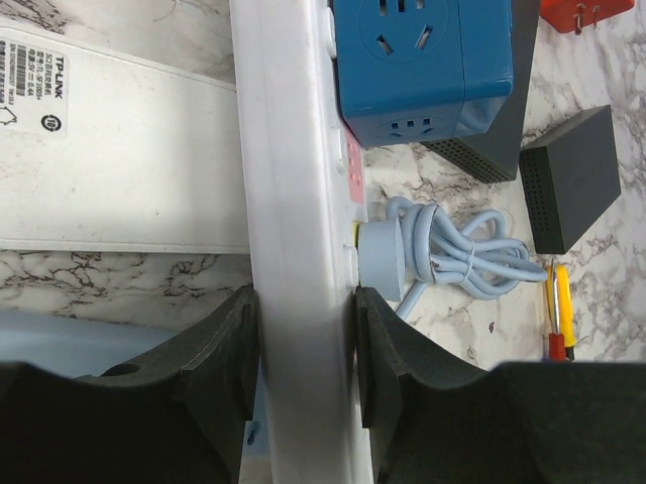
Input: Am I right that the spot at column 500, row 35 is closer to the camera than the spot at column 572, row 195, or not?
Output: Yes.
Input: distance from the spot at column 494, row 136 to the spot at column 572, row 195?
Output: 137mm.
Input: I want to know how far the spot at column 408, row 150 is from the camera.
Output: 258mm.
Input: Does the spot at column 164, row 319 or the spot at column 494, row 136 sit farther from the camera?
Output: The spot at column 494, row 136.
